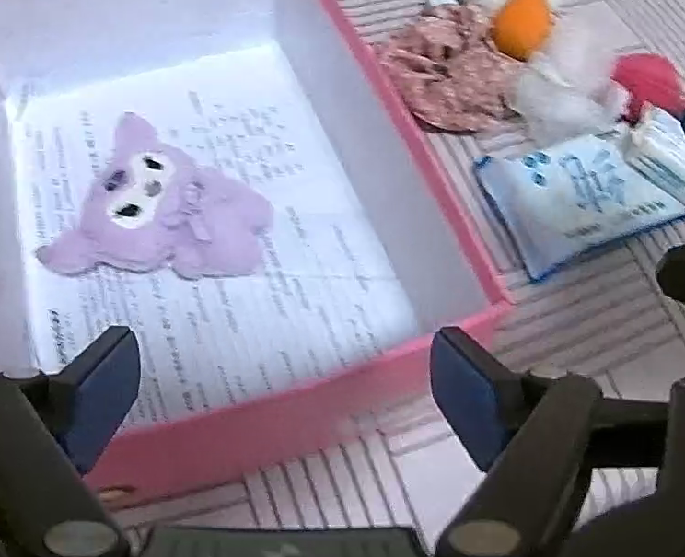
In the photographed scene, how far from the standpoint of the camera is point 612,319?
37.3cm

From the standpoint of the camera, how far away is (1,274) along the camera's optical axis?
31.6 centimetres

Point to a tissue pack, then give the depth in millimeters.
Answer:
(575, 202), 388 millimeters

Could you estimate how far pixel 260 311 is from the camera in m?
0.364

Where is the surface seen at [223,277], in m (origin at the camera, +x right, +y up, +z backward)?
(-0.065, 0.000, -0.374)

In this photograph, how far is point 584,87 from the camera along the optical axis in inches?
15.88

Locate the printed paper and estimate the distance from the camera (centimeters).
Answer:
(318,275), 37.5 centimeters

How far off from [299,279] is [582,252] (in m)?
0.161

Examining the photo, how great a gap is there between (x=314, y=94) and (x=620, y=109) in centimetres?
20.1

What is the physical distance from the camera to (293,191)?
404 millimetres

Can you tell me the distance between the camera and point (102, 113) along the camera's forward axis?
0.427 meters

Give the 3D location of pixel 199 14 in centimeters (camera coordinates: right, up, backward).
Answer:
(-9.3, 17.2, -42.0)

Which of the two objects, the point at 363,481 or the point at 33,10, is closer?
the point at 363,481

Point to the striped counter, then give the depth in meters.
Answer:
(621, 330), 0.369 meters

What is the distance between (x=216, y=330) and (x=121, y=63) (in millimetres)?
203

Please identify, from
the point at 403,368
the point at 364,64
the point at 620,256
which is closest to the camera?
the point at 403,368

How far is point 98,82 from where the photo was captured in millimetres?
436

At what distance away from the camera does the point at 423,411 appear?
332mm

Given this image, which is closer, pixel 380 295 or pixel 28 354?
pixel 28 354

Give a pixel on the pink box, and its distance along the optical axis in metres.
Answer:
[179, 423], 0.226 metres
